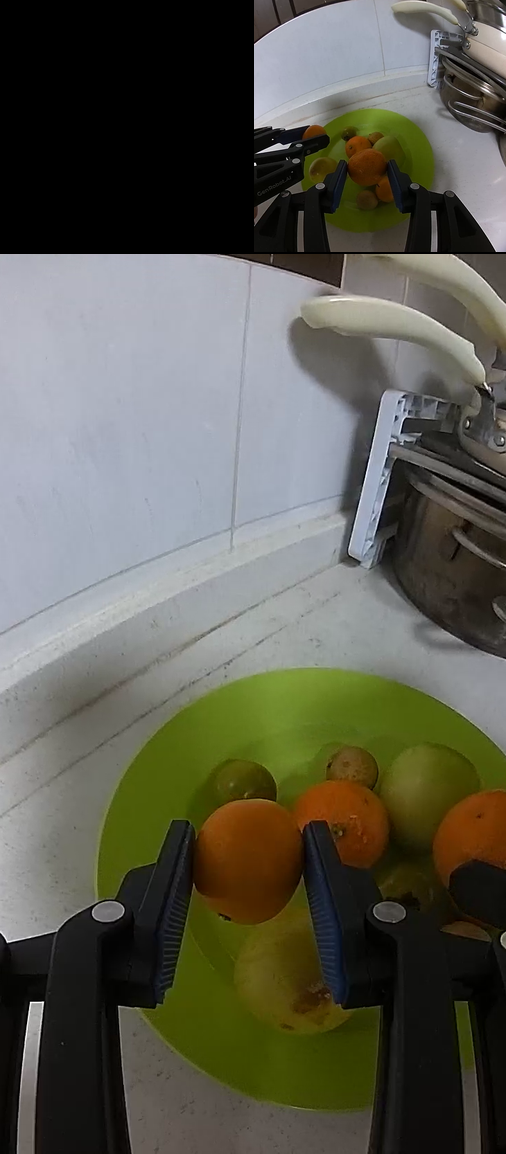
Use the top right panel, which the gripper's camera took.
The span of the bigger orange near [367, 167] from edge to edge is 0.038 m.
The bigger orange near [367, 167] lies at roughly 0.107 m from the camera.
